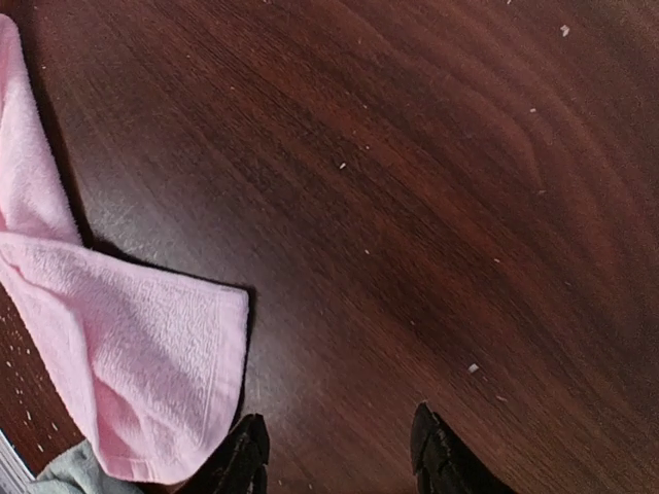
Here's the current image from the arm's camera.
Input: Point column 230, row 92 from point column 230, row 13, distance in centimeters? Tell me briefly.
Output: It's about 4.8 centimeters.
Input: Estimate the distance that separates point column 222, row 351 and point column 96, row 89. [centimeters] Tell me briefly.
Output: Best guess: 17.2 centimeters.
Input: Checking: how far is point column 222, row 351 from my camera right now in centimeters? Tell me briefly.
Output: Looks like 15.5 centimeters.
